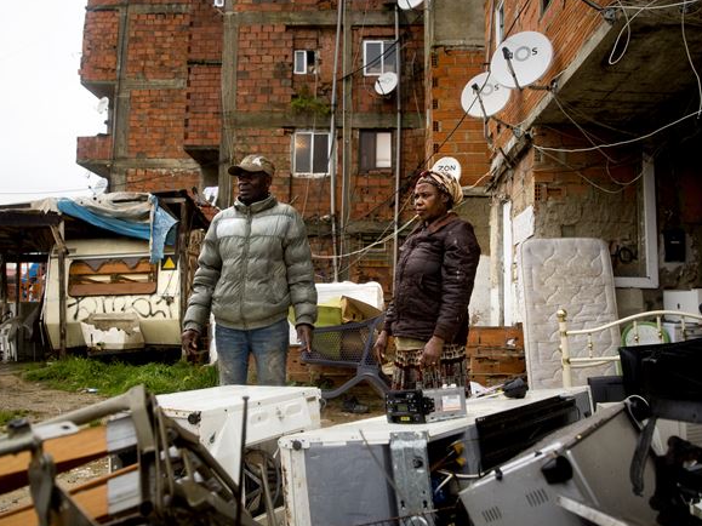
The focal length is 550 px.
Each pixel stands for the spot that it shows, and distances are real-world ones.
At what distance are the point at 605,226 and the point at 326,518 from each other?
17.5 feet

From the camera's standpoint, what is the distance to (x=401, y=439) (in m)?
1.92

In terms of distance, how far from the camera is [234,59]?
1387 centimetres

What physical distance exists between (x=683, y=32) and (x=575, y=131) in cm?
223

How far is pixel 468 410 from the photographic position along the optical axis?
2.37 meters

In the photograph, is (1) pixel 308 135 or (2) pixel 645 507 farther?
(1) pixel 308 135

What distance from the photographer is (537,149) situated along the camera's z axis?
243 inches

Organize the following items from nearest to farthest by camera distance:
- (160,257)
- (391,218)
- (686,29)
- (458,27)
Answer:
(686,29), (160,257), (458,27), (391,218)

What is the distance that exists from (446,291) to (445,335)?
0.24 m

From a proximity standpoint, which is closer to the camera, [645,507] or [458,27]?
[645,507]

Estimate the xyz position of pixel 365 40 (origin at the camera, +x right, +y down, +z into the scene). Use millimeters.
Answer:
(369, -5585, 13845)

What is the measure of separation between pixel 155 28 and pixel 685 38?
55.5ft

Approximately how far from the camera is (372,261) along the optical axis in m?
13.1

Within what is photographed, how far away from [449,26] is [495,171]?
170 inches

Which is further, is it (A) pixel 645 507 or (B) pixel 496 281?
(B) pixel 496 281

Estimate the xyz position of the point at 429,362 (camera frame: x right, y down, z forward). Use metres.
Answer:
(0.41, 0.52, 2.91)

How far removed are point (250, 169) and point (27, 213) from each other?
6.98 metres

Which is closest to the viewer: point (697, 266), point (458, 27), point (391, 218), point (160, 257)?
point (697, 266)

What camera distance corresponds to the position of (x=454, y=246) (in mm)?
3020

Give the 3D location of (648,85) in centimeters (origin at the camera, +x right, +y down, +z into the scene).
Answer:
(264, -158, 489)

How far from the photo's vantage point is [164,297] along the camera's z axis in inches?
361

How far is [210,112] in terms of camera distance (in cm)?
1514

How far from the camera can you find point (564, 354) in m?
3.68
